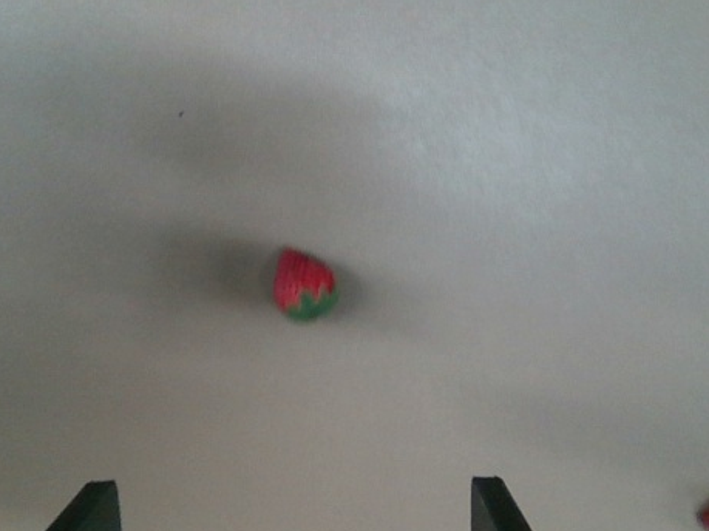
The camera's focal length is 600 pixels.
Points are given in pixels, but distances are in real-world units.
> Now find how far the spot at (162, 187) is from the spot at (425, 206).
Best guess: 13.3cm.
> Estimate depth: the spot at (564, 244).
That's 30.8cm.
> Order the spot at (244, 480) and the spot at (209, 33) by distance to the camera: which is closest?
The nearer one is the spot at (209, 33).
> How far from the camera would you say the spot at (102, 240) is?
About 30.6cm from the camera.
